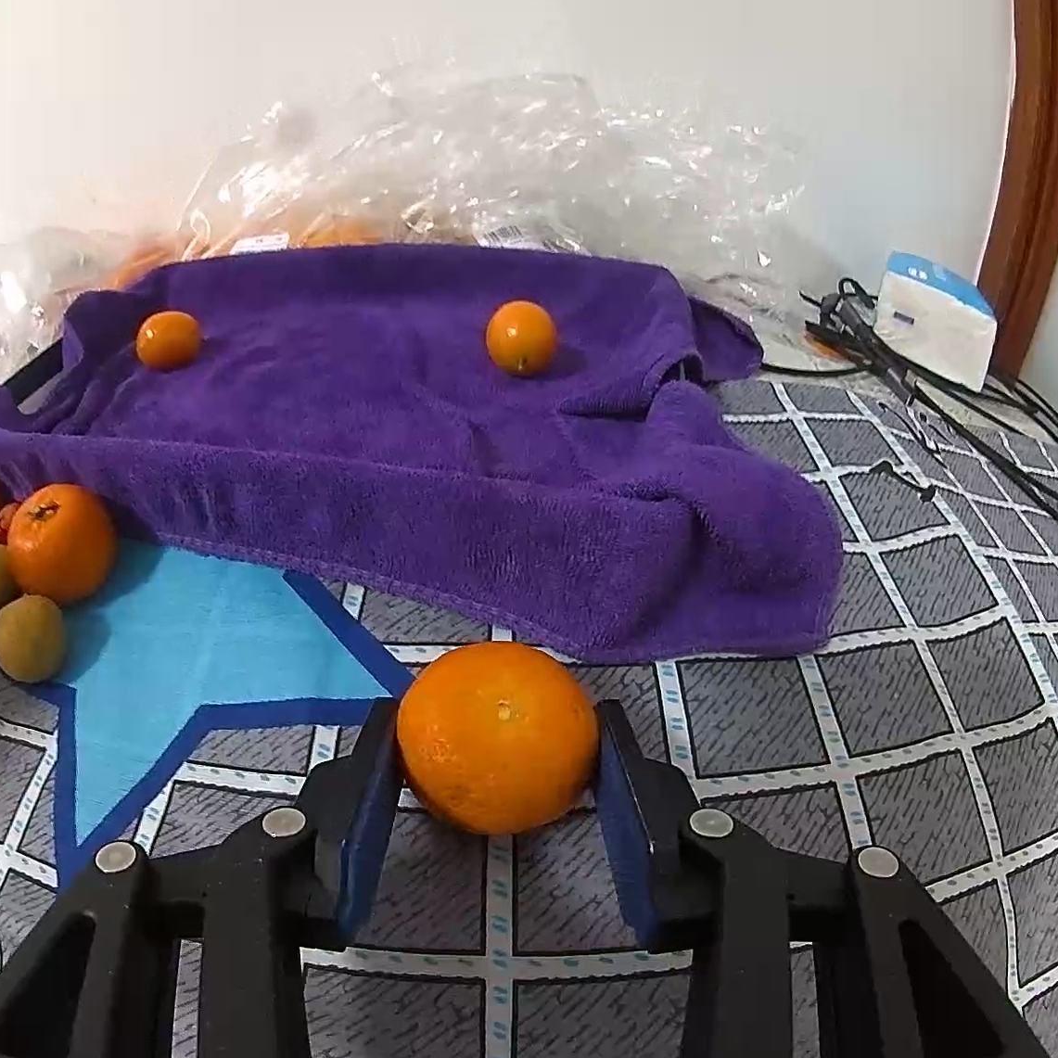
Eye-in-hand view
Q1. For a two-finger grasp, how wide is the round orange fruit (cm)? Write numbers in words.
A1. Four centimetres.

Q2. Depth to the grey checked cloth, please. Report lengths in cm. Write numbers in words.
A2. Eleven centimetres.

